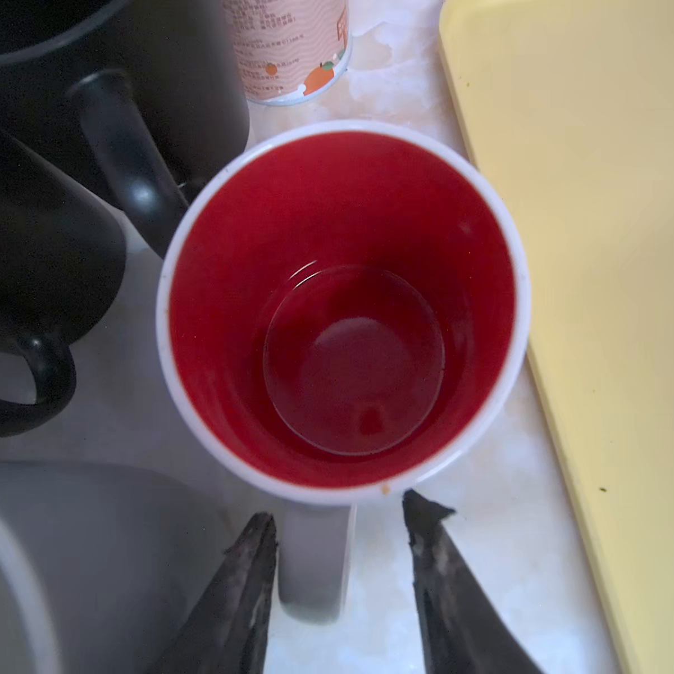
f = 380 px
How far off is the mug at column 56, row 605 from the hand's fingertips?
5.7 centimetres
How far ahead of the fingertips is the yellow tray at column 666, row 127, measured along the gripper's pointing direction?
12.9 centimetres
Shift needed to aim at the yellow tray, excluding any forward motion?
Right by 15.4 centimetres and up by 8.4 centimetres
